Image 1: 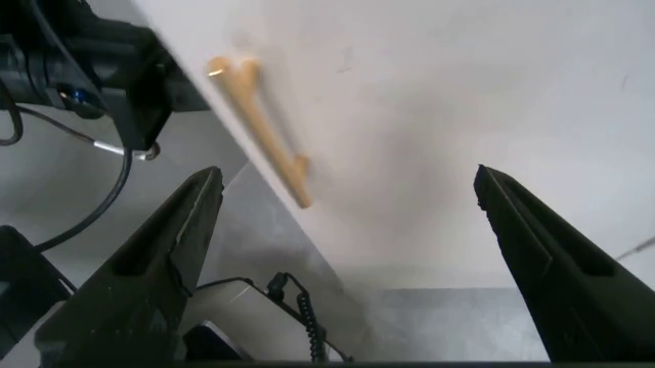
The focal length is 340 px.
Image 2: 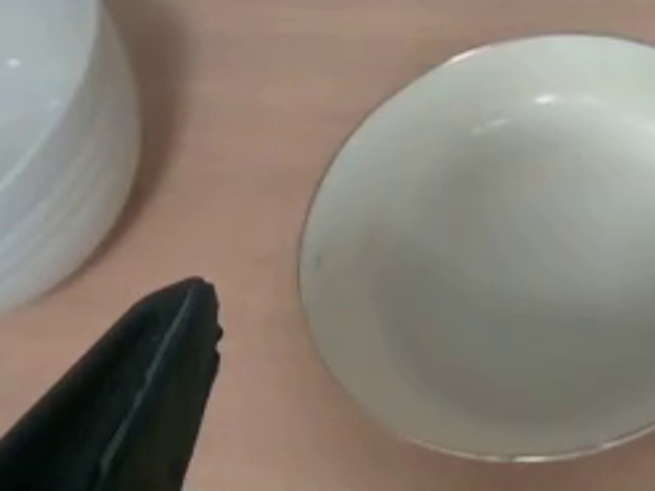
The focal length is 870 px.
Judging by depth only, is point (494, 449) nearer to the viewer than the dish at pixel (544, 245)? yes
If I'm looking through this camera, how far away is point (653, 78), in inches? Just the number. 10.3
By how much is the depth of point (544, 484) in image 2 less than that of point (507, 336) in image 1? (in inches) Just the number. 18.4
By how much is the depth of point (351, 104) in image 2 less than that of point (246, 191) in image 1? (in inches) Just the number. 26.8
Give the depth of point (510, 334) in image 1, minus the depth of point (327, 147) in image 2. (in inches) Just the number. 14.4
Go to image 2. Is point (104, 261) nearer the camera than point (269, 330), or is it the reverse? point (269, 330)
